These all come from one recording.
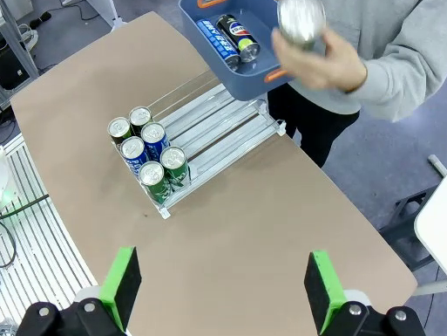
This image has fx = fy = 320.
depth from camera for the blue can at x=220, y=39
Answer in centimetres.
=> Looks like 62.3cm.
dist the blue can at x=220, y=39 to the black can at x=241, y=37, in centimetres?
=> About 4.6cm.
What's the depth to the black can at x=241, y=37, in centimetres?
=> Maybe 61.9cm.
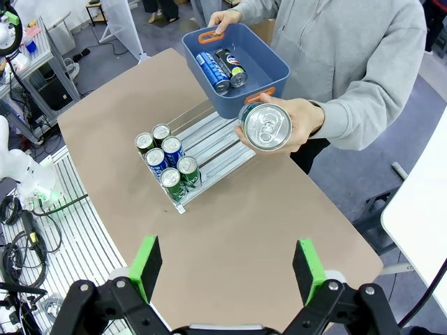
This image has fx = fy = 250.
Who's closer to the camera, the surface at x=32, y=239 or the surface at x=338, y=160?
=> Going with the surface at x=32, y=239.
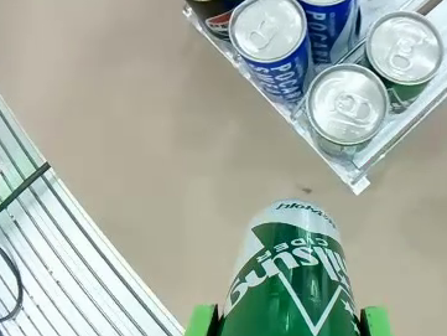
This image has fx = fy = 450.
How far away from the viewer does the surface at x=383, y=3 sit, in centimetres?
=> I'd say 39.9cm.
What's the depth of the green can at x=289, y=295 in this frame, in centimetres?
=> That's 12.2cm.
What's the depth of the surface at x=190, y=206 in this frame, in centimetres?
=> The camera is 44.0cm from the surface at x=190, y=206.
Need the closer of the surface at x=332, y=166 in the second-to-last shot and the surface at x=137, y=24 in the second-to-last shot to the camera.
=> the surface at x=332, y=166 in the second-to-last shot
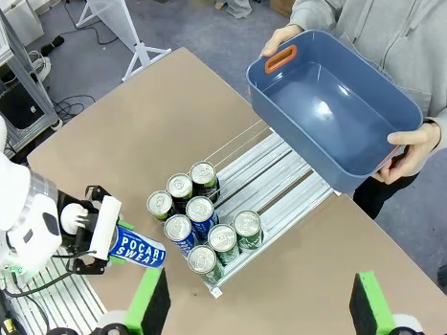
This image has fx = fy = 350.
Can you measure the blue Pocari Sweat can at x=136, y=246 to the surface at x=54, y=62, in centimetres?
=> Straight line: 239.4cm.
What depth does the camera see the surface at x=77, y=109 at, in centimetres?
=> Approximately 213.2cm.
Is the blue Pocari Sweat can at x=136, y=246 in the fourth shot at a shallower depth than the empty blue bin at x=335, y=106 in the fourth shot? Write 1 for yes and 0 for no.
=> 1
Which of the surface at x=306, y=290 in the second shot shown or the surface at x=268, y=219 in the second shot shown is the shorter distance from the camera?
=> It's the surface at x=306, y=290 in the second shot shown.
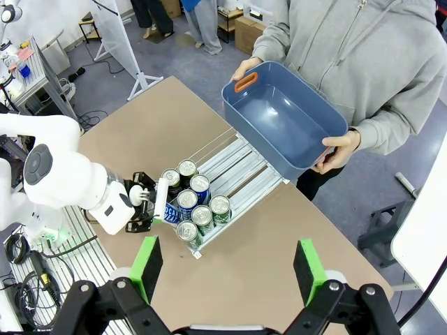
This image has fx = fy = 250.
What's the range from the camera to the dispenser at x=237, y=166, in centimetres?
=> About 81.4cm from the camera.
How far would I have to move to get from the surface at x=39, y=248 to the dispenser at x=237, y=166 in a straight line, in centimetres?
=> I'd say 84.4cm.
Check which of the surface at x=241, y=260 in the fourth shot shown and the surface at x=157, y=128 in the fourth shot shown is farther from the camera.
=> Looks like the surface at x=157, y=128 in the fourth shot shown.
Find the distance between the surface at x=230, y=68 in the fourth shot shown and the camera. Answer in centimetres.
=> Its depth is about 214.8cm.
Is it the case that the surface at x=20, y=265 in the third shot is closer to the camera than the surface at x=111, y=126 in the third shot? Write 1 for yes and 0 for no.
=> 0
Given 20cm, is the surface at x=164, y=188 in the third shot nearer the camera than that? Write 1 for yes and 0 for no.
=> 0
